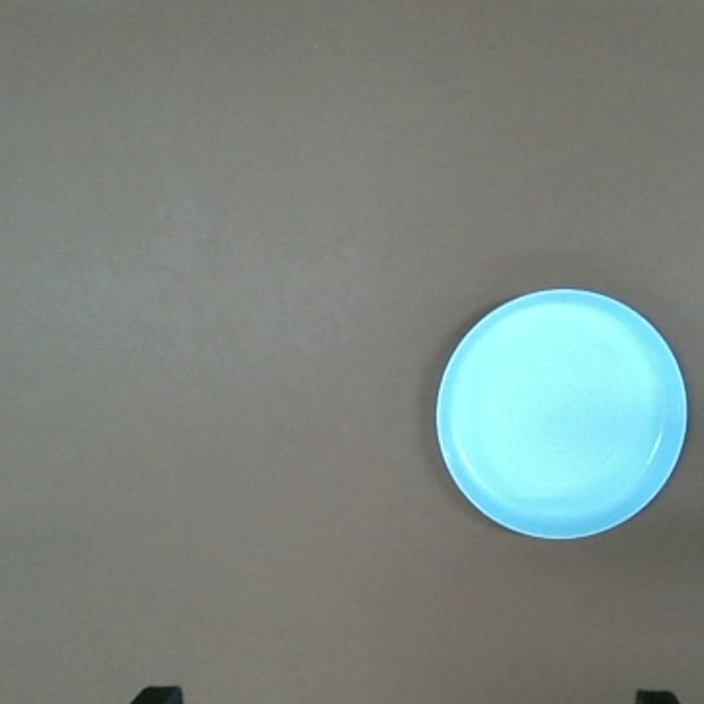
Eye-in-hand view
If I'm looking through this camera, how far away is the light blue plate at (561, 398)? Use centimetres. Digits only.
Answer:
57.9
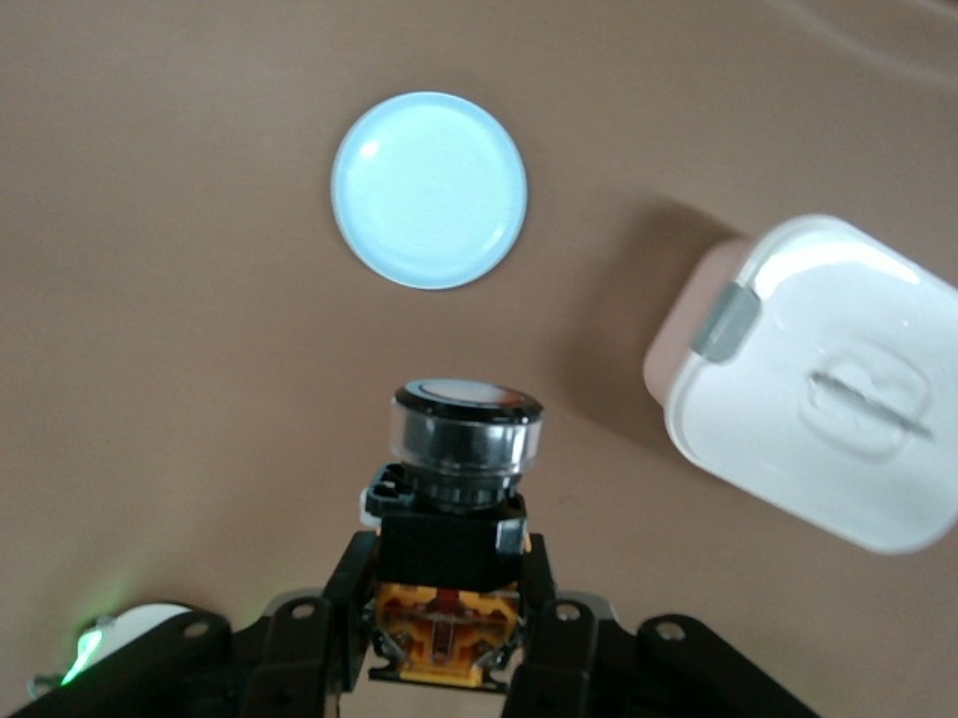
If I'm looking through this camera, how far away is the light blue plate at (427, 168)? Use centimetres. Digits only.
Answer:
57.1
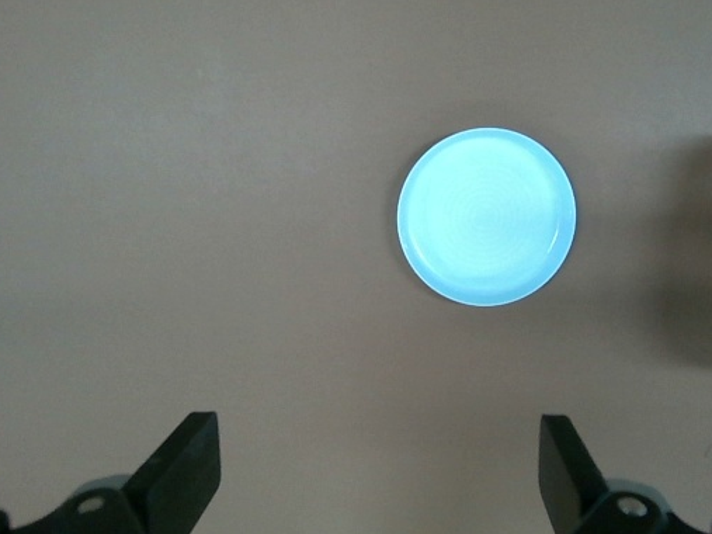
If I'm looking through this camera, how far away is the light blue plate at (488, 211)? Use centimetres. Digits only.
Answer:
58.0
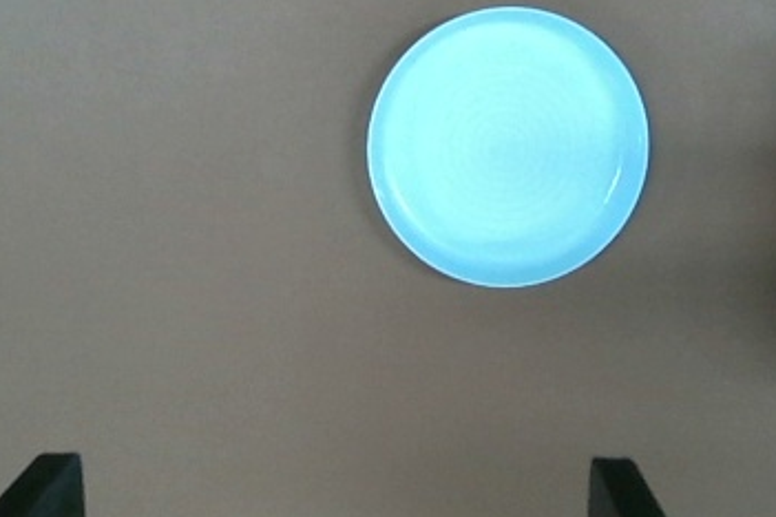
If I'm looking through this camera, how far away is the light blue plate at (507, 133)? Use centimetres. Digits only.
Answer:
58.0
